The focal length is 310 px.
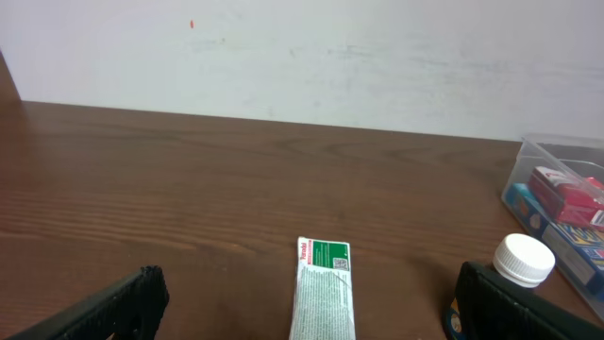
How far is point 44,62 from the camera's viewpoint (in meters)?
0.58

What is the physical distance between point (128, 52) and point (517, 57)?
0.70 m

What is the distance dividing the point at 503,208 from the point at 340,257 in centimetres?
28.5

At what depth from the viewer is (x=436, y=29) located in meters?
0.52

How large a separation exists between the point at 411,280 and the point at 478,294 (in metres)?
0.25

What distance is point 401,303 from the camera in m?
0.28

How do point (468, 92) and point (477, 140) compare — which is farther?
point (477, 140)

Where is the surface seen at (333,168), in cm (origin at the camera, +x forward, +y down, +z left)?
(48.4, -0.4, -4.4)

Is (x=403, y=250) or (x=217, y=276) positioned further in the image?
(x=403, y=250)

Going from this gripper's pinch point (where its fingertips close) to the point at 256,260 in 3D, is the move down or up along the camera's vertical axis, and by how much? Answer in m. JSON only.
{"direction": "down", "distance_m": 0.058}

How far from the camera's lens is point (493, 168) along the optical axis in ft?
1.73

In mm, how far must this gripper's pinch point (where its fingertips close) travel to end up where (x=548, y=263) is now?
187

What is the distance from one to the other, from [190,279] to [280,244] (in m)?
0.10

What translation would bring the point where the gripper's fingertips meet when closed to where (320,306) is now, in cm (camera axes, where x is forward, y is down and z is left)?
(14.7, 7.4, -1.3)

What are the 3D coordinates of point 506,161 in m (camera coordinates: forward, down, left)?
(0.557, -0.018, -0.368)

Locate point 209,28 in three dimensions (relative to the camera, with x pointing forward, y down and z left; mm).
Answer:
(535, -250, 168)

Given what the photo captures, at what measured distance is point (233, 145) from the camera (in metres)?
0.52

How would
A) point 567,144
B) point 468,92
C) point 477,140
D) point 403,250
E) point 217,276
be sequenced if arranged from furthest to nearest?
point 477,140, point 468,92, point 567,144, point 403,250, point 217,276

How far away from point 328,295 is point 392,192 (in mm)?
227

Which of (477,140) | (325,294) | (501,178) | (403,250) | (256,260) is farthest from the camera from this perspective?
(477,140)

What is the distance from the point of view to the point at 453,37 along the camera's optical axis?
522 millimetres

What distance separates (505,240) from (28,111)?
775 mm

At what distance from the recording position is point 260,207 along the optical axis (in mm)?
388

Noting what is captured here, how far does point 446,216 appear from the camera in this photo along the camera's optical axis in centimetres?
40.1

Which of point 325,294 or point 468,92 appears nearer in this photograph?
point 325,294

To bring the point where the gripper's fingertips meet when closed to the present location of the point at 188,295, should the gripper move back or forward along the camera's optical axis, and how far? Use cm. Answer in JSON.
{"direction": "forward", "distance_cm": 17.9}

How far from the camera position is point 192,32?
54.0cm
